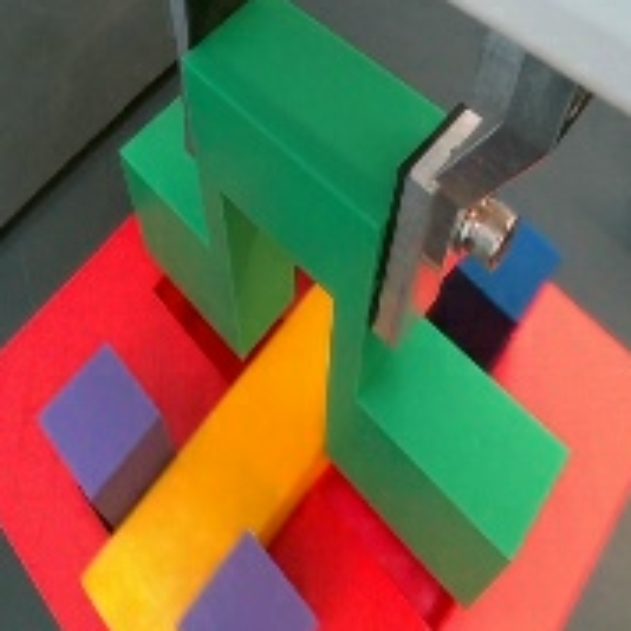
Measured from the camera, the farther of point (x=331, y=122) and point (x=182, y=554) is point (x=182, y=554).
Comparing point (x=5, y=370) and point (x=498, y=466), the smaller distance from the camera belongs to point (x=498, y=466).
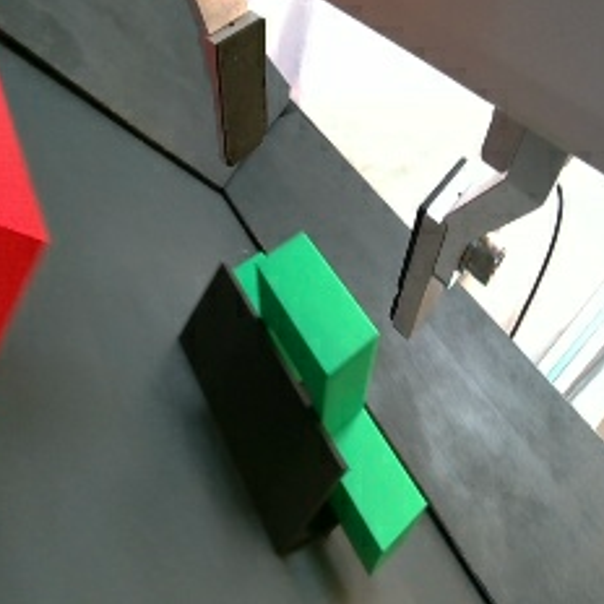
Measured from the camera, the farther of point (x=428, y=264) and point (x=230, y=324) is point (x=230, y=324).
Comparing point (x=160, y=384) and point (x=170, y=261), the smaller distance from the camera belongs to point (x=160, y=384).
